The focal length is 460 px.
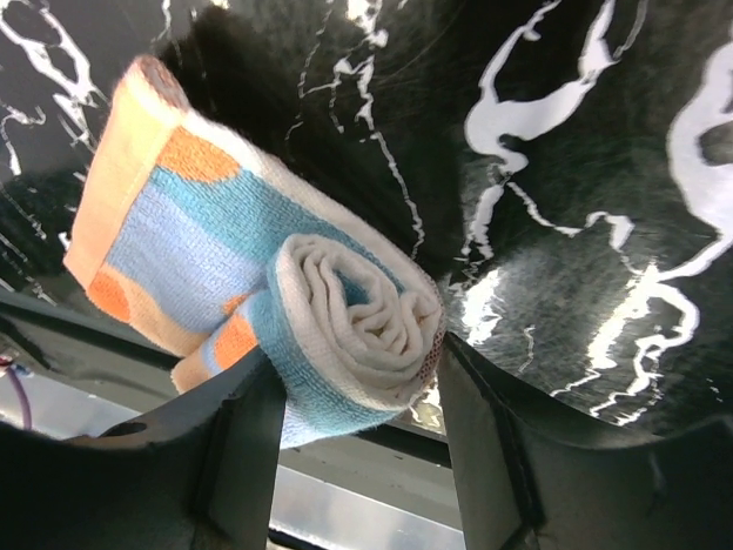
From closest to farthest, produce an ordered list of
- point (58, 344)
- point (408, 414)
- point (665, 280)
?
1. point (665, 280)
2. point (408, 414)
3. point (58, 344)

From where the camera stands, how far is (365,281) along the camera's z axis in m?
0.123

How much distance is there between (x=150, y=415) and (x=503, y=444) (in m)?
0.063

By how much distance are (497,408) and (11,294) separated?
339 mm

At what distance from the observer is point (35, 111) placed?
149 mm

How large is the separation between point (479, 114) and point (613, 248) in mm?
49

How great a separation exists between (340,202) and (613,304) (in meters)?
0.083

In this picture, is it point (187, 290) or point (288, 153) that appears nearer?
point (288, 153)

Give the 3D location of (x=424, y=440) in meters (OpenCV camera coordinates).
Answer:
(0.034, 0.097, 0.269)

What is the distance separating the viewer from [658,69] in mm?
82

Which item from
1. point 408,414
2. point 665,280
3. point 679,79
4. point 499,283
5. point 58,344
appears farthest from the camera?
point 58,344

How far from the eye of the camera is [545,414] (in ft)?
0.263

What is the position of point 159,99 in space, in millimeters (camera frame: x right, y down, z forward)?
(-49, -41, 108)

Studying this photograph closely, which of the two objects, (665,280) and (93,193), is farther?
(93,193)

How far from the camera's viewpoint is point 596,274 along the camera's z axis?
123mm

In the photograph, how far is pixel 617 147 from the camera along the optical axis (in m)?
0.095

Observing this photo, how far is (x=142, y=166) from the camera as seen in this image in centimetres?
12.3

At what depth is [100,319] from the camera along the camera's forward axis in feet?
0.923

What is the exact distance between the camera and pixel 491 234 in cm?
12.4

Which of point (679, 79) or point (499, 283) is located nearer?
point (679, 79)

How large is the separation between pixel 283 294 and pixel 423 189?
45 mm

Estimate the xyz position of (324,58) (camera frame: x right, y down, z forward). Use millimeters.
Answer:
(-9, -48, 102)
